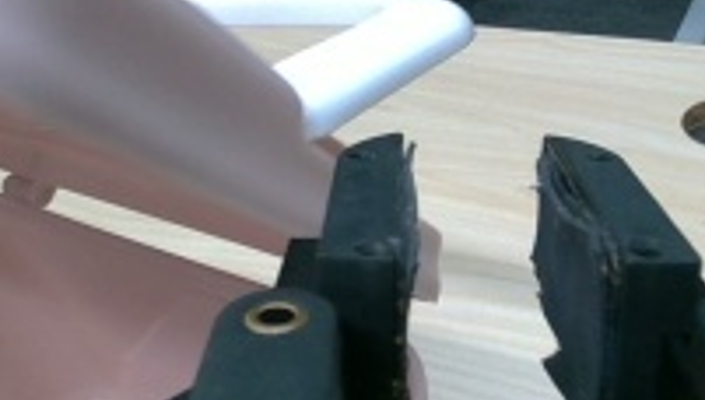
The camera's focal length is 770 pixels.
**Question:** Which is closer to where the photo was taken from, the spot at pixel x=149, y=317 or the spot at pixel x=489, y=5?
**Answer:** The spot at pixel x=149, y=317.

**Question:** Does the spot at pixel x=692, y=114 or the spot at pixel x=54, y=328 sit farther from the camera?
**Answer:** The spot at pixel x=692, y=114.

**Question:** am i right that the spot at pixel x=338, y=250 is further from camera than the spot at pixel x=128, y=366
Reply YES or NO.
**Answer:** NO.

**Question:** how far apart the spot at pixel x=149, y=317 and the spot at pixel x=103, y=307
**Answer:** 1.1 inches.

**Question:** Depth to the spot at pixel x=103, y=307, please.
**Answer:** 11.8 inches.

